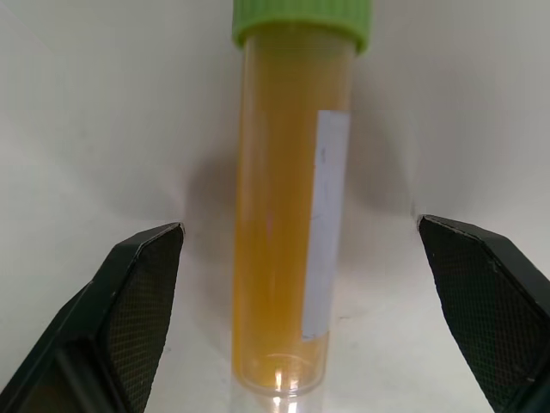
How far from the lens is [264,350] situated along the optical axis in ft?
0.31

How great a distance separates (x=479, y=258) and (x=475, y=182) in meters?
0.04

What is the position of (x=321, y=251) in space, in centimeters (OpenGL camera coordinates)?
(1.3, -1.1, -8.7)

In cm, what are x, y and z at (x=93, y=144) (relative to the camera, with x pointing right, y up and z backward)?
(-5.7, 2.0, -11.0)

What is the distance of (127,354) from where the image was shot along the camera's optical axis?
0.06m

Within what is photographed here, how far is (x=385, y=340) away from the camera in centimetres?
10.5

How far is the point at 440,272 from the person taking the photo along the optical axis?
86mm

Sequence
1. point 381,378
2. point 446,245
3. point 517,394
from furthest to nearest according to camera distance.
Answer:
point 381,378
point 446,245
point 517,394

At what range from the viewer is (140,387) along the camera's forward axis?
0.07m

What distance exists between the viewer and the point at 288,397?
9.8cm

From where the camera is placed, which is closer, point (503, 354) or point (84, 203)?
point (503, 354)

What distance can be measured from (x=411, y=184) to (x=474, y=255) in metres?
0.03

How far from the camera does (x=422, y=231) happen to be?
9.1 centimetres

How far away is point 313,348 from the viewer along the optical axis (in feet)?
0.31

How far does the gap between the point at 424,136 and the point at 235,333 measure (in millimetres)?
80

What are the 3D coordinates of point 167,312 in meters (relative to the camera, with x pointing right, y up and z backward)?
(-0.025, -0.026, -0.083)

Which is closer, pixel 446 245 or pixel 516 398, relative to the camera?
pixel 516 398

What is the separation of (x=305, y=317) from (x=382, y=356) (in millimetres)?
35

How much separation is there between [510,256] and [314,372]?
0.195ft

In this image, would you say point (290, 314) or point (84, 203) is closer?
point (290, 314)

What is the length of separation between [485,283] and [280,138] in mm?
53

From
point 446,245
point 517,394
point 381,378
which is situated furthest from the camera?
point 381,378

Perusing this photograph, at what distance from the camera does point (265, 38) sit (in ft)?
0.24
